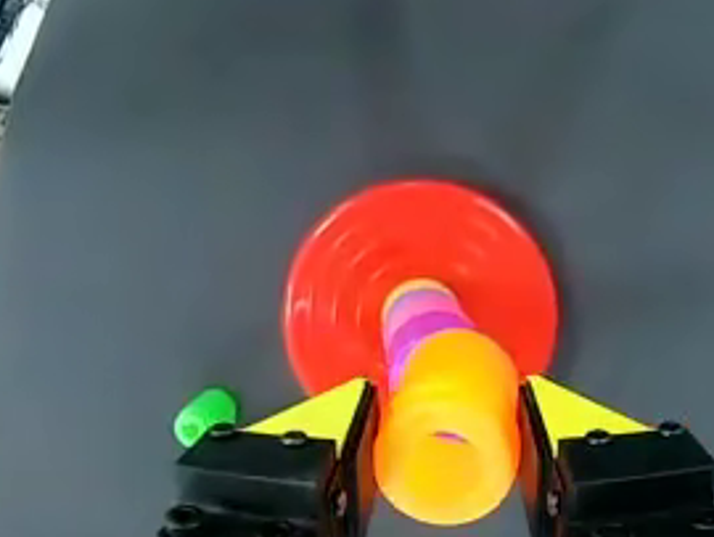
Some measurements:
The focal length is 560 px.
Prompt: the depth at pixel (461, 249)? [inches]
Response: Roughly 13.1 inches

Prompt: Say how far pixel (604, 1) is from pixel (289, 191). [inches]
Response: Roughly 10.3 inches

Prompt: Check whether pixel (38, 398) lies at a greater depth than pixel (350, 427).
Response: Yes

Prompt: Find the distance between pixel (646, 517) and the camera. [inches]
Response: Roughly 2.9 inches

Prompt: Checking: how far is pixel (604, 1) from my camera right now? [inches]
Response: Roughly 13.4 inches

Prompt: How far from the camera would you say pixel (289, 191) is? [inches]
Response: Roughly 14.3 inches

